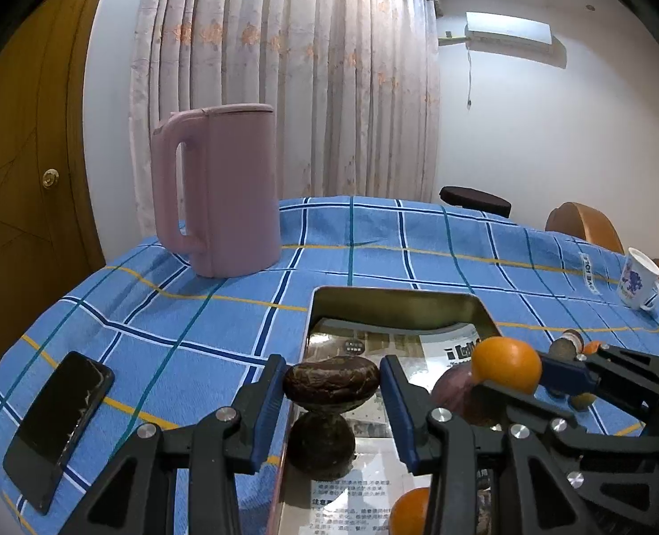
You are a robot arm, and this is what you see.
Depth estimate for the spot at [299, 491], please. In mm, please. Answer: 114 mm or so.
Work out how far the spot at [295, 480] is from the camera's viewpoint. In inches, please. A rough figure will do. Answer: It's about 5 in away.
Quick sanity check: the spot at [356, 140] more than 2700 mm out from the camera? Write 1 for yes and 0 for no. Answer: 0
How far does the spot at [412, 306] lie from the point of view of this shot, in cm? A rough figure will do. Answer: Estimated at 23 cm.
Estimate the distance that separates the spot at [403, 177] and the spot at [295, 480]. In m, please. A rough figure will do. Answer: Best guess: 2.19 m.
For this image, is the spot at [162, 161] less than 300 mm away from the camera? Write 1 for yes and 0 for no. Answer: 1
